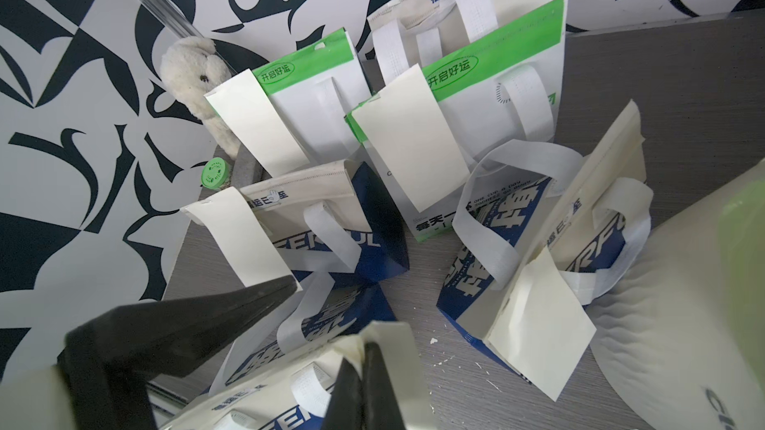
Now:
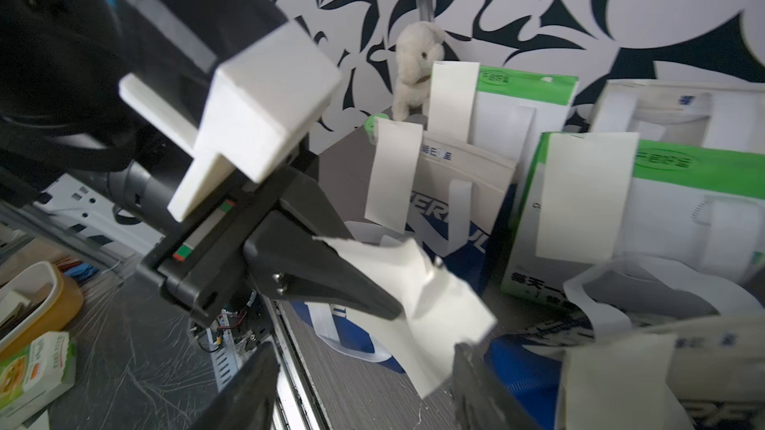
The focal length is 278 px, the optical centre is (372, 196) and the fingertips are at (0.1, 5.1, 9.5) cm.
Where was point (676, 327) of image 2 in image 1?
[544, 235]
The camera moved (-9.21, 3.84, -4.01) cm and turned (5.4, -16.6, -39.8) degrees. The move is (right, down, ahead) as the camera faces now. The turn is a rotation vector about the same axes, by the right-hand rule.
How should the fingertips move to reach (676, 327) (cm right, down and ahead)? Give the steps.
Same point in image 1: (544, 235)
Lens distortion: small
Corrected for the turn = (544, 235) rotated by (-5.4, 16.6, 39.8) degrees = (585, 436)
Shift in y = 436 - 327 = 109 px
Pixels from centre = 436 - 196 = 240 px
Depth = (focal length * move down - pixels from centre * move ahead) / shift = (278 * 3.84 - 240 * (-4.01)) / 109 = (1067.52 - (-962.4)) / 109 = 2029.92 / 109 = 18.6 cm
Right of the camera: about 20.4 cm
Down from the camera: about 8.2 cm
From the fingertips = (right, down, depth) - fingertips = (20.4, 8.2, 18.6) - (0.1, 5.1, 9.5) = (20.3, 3.1, 9.1) cm
Between the fingers? no
